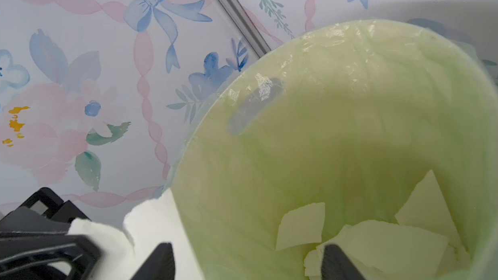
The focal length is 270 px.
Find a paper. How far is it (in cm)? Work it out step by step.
Location: (301, 226)
Endpoints: (296, 209), (303, 244)
Span in pixels = √((303 − 296)² + (244 − 209)²) = 36 px
Physical span ≈ 5.0 cm
Distance from the camera = focal length × physical span ÷ span in pixels = 270 × 5.0 ÷ 36 = 37.5 cm
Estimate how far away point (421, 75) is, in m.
0.228
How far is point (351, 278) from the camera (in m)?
0.073
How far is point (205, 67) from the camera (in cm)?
66.2
